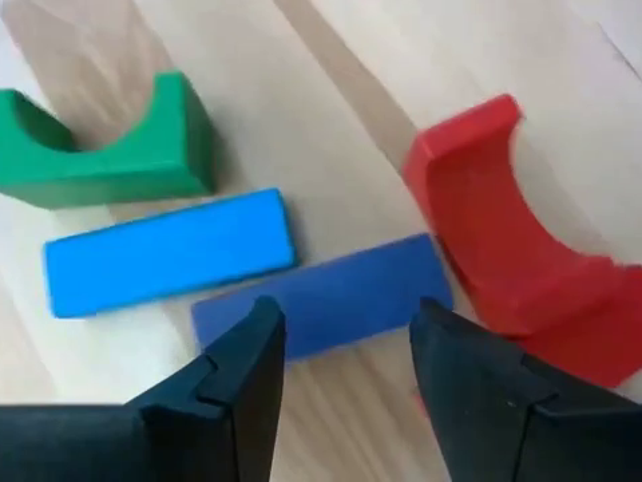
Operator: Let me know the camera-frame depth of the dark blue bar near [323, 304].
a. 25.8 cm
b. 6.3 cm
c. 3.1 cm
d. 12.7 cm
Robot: d. 12.7 cm
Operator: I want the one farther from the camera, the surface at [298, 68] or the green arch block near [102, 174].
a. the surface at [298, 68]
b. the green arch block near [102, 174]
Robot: a. the surface at [298, 68]
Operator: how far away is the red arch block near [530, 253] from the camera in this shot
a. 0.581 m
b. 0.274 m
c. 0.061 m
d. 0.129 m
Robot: d. 0.129 m
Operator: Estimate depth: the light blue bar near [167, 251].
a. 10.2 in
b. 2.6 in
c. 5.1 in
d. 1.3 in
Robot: c. 5.1 in
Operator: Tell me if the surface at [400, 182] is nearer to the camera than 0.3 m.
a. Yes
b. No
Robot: a. Yes
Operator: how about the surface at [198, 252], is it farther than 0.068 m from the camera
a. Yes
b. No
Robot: a. Yes
